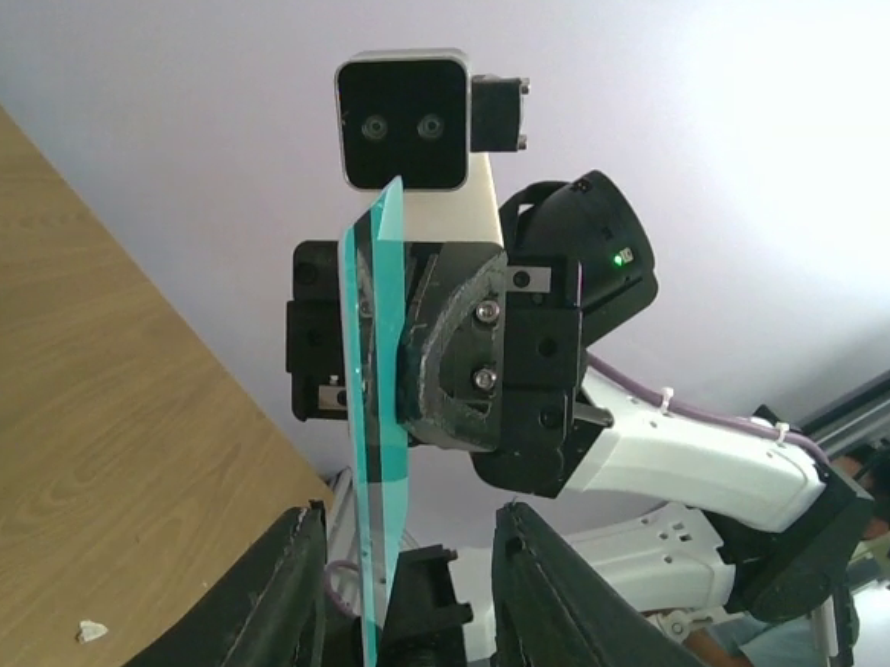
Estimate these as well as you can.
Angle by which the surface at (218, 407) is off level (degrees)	0
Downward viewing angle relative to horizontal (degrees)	10
